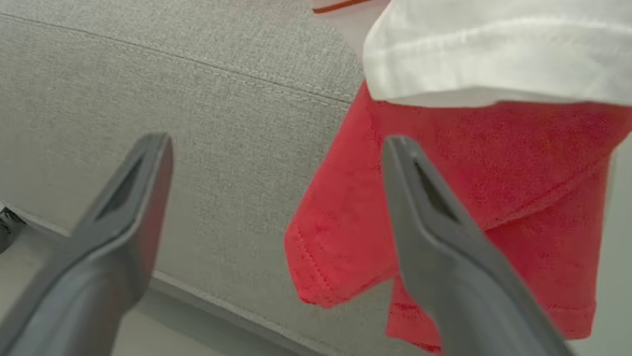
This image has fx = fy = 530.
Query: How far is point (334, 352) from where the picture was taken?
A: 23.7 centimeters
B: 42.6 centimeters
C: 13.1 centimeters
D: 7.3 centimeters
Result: B
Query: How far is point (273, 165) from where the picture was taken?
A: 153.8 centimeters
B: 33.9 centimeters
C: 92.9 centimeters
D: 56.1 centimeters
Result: B
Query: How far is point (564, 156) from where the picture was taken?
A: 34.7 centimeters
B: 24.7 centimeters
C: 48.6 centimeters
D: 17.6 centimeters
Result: D
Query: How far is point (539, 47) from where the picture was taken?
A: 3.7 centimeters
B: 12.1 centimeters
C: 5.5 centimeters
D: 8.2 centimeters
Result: B
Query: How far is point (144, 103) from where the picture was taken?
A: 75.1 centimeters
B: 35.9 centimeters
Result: B
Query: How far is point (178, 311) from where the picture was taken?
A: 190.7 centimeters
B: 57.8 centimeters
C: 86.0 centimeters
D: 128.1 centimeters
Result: B
